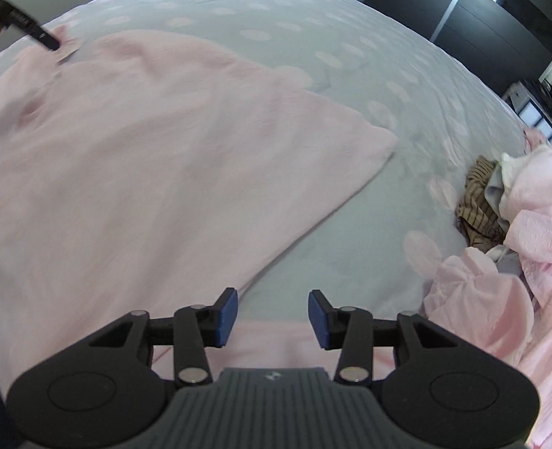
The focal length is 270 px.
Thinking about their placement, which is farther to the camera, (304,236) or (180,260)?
(304,236)

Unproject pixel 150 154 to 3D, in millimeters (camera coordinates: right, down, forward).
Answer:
(-132, -74, 264)

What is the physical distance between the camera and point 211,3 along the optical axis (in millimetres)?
583

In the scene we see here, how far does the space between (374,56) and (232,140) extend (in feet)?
1.788

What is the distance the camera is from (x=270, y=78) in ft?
1.243

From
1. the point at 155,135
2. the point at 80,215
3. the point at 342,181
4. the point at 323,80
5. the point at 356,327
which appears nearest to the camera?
the point at 356,327

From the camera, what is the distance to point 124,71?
1.065 ft

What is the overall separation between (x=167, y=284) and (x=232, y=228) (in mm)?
82

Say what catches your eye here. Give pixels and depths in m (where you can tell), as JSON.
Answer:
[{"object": "pale pink garment", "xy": [151, 149], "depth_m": 0.267}, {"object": "black bar", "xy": [34, 32]}]

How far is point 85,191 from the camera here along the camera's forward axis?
22.4cm

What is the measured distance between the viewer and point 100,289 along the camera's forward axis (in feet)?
0.647

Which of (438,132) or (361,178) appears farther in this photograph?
(438,132)

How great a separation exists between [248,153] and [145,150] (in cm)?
11.8

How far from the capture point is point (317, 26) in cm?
61.6

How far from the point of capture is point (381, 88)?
0.496m

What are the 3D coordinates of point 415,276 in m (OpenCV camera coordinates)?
(0.160, 0.059, 0.285)

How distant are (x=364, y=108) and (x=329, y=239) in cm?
28.0

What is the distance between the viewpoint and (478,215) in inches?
12.88
